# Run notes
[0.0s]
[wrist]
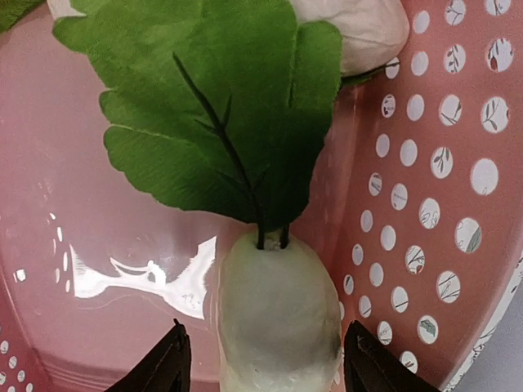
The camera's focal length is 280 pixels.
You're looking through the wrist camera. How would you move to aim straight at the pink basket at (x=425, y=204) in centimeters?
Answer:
5 cm to the right and 5 cm up
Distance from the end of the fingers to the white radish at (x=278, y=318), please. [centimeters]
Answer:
2 cm
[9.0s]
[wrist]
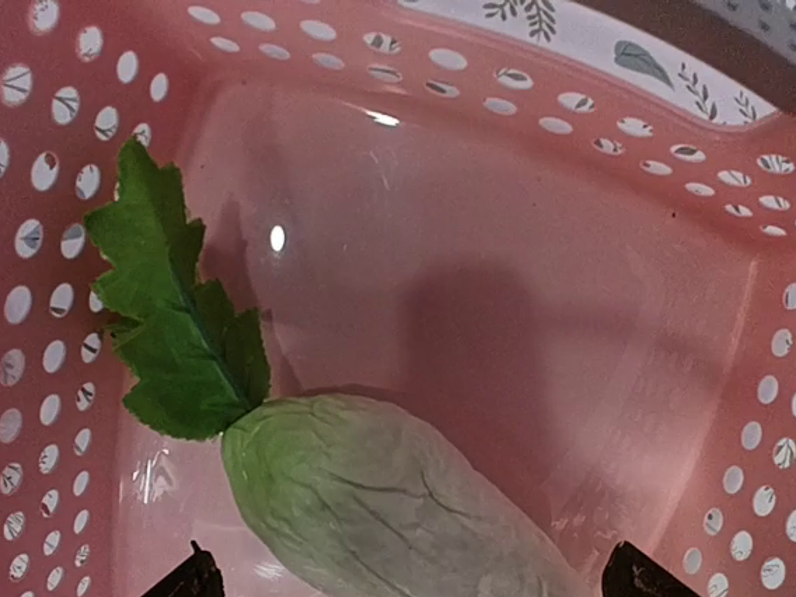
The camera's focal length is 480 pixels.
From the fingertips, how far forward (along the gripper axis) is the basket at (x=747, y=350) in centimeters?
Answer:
5 cm
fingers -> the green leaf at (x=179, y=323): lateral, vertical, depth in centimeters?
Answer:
5 cm to the left, 5 cm up and 2 cm forward
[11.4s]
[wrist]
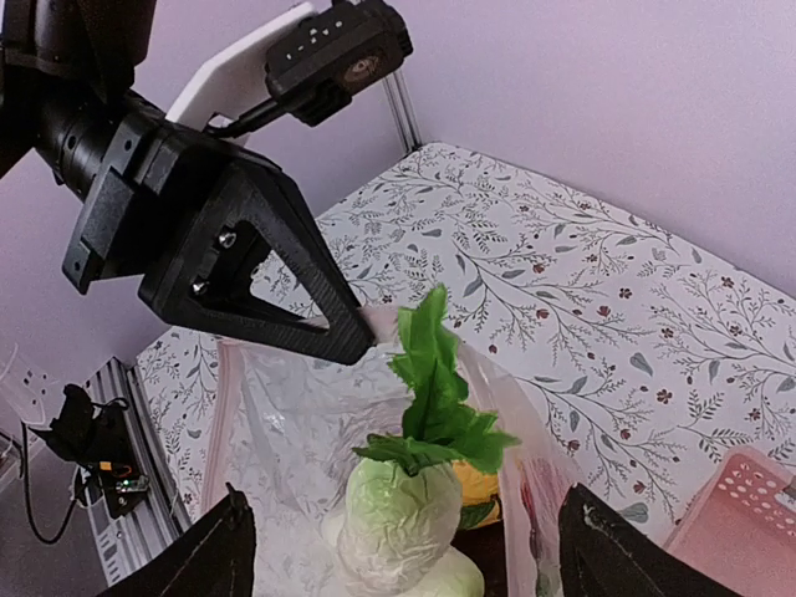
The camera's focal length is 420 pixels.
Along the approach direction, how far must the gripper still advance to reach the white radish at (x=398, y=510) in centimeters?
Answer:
3 cm
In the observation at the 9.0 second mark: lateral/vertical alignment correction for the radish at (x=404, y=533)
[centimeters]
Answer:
0 cm to the left and 1 cm up
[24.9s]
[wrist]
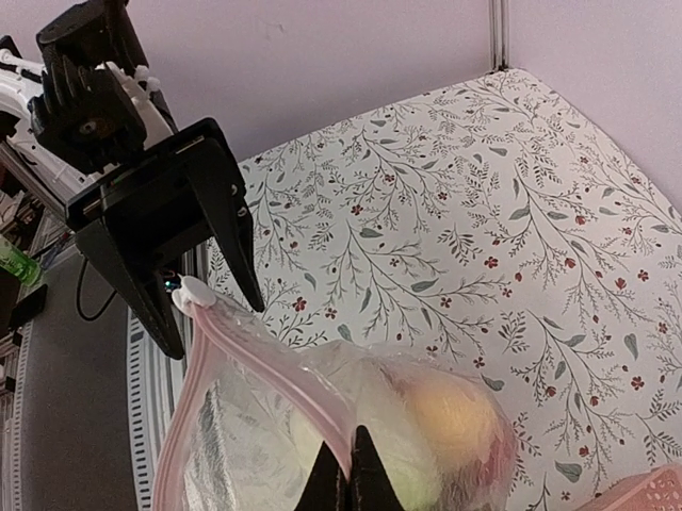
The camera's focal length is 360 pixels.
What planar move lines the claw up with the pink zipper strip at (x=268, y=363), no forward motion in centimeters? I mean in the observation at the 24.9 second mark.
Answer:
2 cm to the left and 2 cm up
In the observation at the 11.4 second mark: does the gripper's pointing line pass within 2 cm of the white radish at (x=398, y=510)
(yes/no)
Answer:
no
